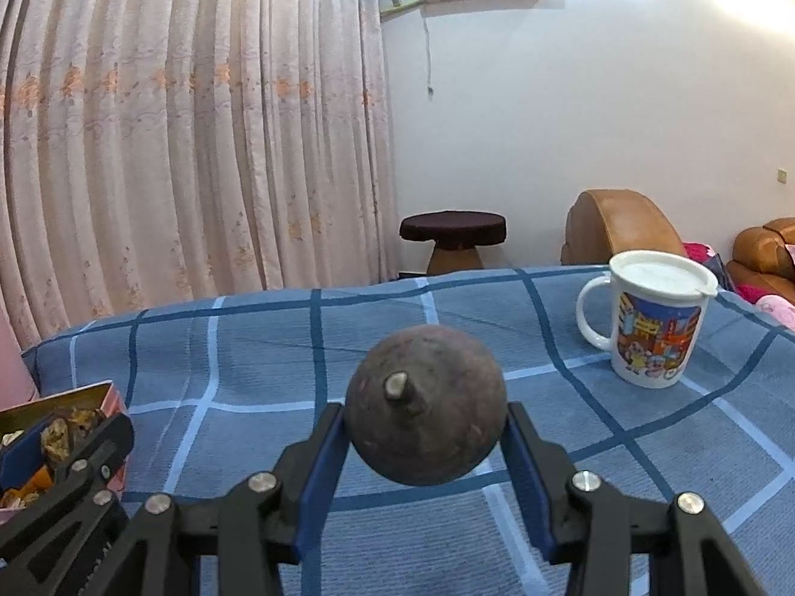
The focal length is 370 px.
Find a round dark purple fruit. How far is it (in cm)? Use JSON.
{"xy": [427, 394], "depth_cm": 9.1}
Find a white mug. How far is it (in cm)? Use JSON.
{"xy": [661, 294], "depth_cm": 22.8}
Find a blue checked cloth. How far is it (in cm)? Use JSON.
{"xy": [424, 586], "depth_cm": 14.2}
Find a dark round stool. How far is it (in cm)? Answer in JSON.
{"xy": [457, 234], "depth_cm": 193.9}
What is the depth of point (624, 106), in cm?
179.8
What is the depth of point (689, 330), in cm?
23.5
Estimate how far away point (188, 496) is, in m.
0.184
